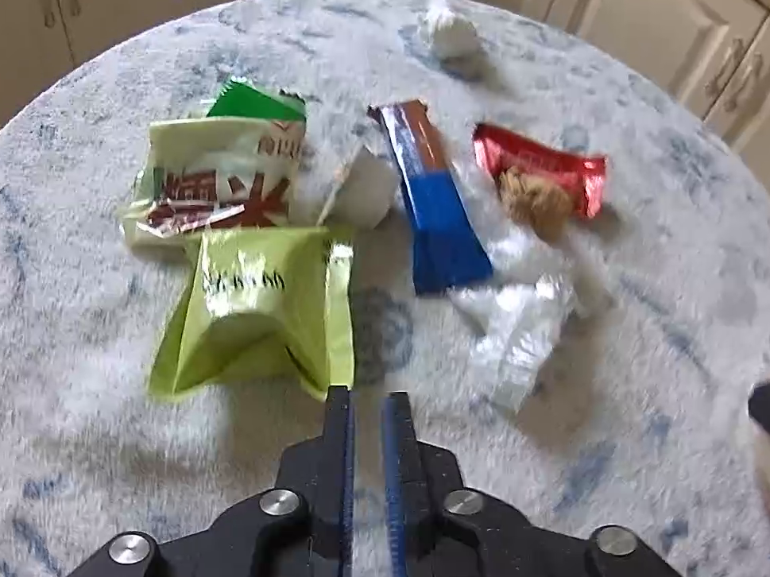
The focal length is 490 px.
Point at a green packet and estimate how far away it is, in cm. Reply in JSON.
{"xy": [265, 306], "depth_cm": 14.8}
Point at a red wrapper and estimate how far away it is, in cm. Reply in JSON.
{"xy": [499, 148], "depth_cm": 22.9}
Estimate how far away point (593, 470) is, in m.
0.159
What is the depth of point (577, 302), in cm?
19.7
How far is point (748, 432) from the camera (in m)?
0.171
